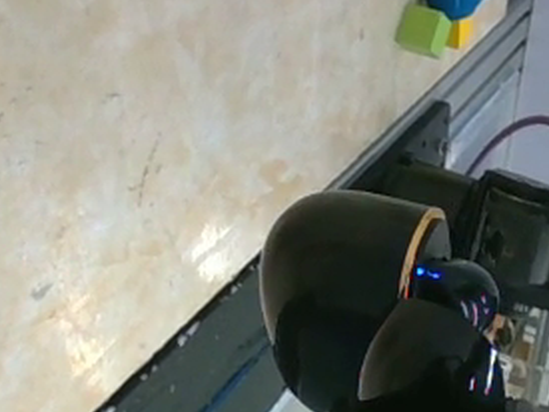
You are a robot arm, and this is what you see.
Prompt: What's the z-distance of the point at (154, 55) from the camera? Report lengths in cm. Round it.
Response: roughly 37 cm

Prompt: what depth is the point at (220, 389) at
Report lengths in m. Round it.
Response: roughly 0.49 m

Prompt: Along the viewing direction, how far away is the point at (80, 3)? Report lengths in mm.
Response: roughly 324 mm

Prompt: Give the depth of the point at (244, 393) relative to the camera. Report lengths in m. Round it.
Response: roughly 0.51 m

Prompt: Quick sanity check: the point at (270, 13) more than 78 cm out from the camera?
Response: no

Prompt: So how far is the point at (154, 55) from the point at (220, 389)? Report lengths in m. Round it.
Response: roughly 0.20 m

